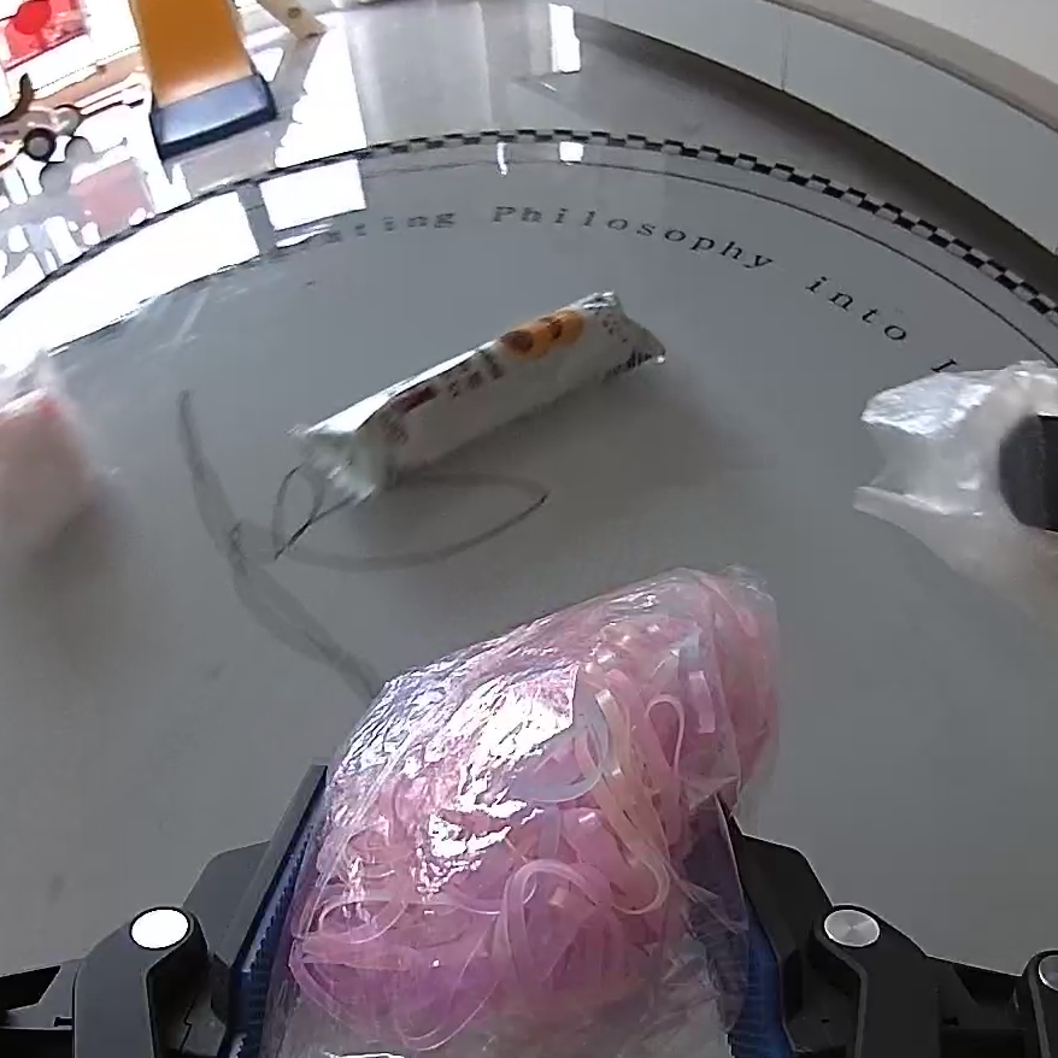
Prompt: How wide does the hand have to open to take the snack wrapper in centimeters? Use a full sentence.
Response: The true width of the snack wrapper is 3.1 centimeters.

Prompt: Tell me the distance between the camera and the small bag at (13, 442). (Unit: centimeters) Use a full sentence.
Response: The range from the camera to the small bag at (13, 442) is 24.5 centimeters.

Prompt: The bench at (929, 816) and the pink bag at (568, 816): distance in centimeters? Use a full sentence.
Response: The segment joining the bench and the pink bag at (568, 816) has a length of 16.1 centimeters.

